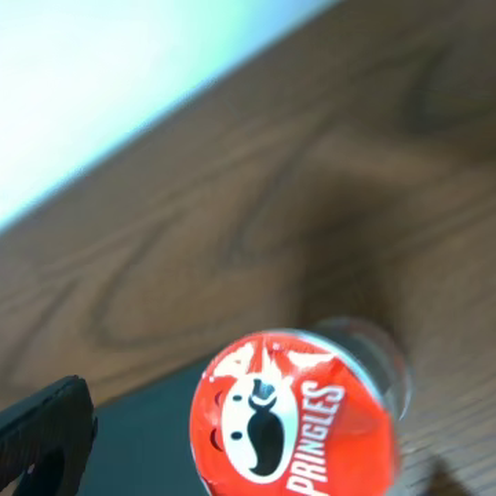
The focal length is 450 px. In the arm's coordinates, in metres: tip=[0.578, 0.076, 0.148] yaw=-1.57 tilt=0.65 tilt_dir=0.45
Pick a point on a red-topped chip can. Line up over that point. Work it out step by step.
Red-topped chip can: at (301, 400)
Spot straight below the gripper: (356, 375)
Offset right in the picture ≈ -0.019 m
Offset up in the picture ≈ -0.009 m
Picture right, in the arm's axes = (cos(yaw), sin(yaw)) = (cos(-1.57), sin(-1.57)) = (0.001, -1.000)
Picture up, in the arm's axes = (-sin(yaw), cos(yaw)) = (1.000, 0.001)
Move = offset right · picture right + offset up · picture up = -0.019 · (0.001, -1.000) + (-0.009) · (1.000, 0.001) = (-0.009, 0.019) m
Goal = tip + move = (0.578, 0.076) + (-0.009, 0.019) = (0.569, 0.095) m
Distance to move = √((-0.009)² + 0.019²) = 0.021 m
Already lined up (within 0.02 m)? 0.021 ≥ 0.02, so no
